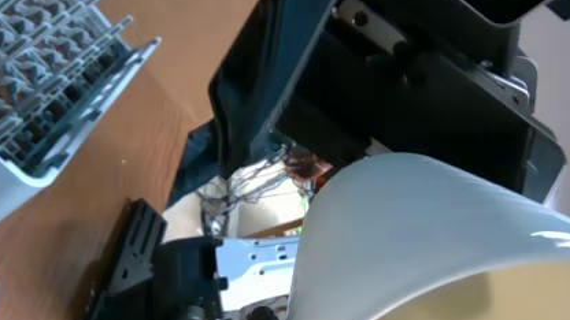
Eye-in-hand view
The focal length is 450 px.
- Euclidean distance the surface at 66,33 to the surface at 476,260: 73.3 cm
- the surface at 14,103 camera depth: 52.2 cm
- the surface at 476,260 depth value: 6.2 cm
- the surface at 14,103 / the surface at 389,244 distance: 56.4 cm
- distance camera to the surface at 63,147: 45.0 cm
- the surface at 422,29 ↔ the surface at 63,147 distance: 39.1 cm
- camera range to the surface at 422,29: 18.0 cm
